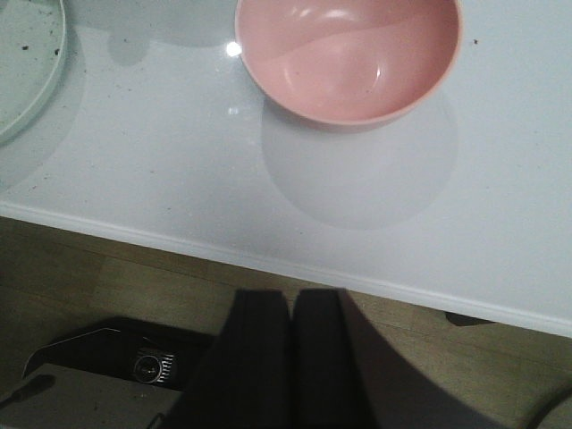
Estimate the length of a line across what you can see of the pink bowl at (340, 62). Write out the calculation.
Real size ≈ 12.3 cm
Opposite edges: (244, 62), (452, 62)
Size in the image = 452 - 244 = 208 px
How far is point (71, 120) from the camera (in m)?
0.315
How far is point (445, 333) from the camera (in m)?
0.992
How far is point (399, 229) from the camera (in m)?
0.291
